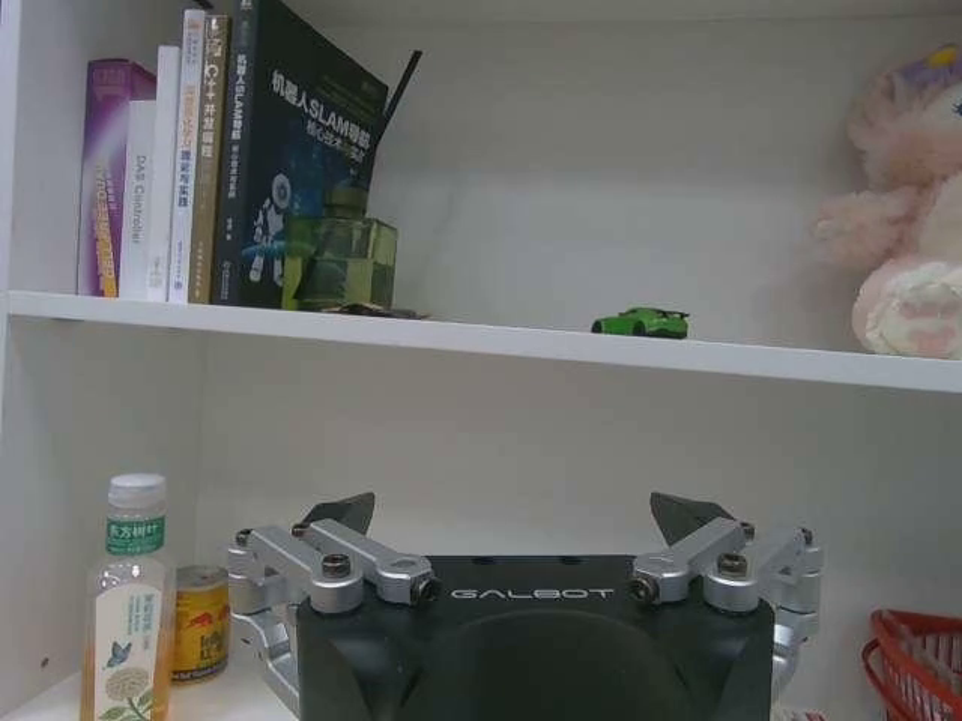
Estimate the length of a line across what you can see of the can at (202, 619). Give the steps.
Physical size ≈ 9.7 cm
Edges: (199, 679), (205, 567)
Size in the image = √((205 − 199)² + (679 − 567)²) = 112 px
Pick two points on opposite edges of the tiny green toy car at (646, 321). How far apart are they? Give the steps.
Physical size ≈ 7.2 cm
Edges: (596, 318), (688, 325)
Size in the image = √((688 − 596)² + (325 − 318)²) = 92 px
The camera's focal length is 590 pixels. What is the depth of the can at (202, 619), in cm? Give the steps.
Depth = focal length × physical size ÷ size in the image = 590 × 9.7 ÷ 112 = 51.1 cm
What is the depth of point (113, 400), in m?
0.560
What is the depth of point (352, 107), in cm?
58.8
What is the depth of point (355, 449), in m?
0.649
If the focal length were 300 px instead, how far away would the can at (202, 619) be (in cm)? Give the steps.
Depth = focal length × physical size ÷ size in the image = 300 × 9.7 ÷ 112 = 26.0 cm
